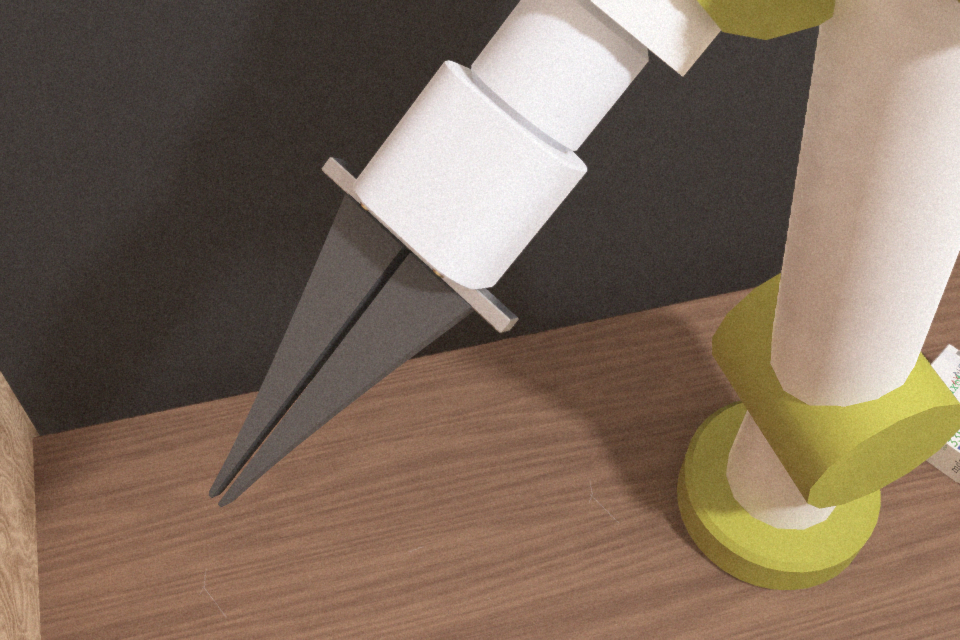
Prompt: Distance of the point at [722, 382] from the lens?
Response: 29.6 in

Prompt: Between the point at [889, 473] and the point at [722, 382], what's the distance?
Response: 7.1 in

Prompt: What's the depth to the point at [889, 473]?
Response: 22.9 in

Prompt: What depth would a depth sensor at the camera report for the point at [813, 529]?
Response: 25.7 in

Prompt: Who's farther from the camera here, the point at [739, 411] or the point at [390, 350]?
Response: the point at [739, 411]

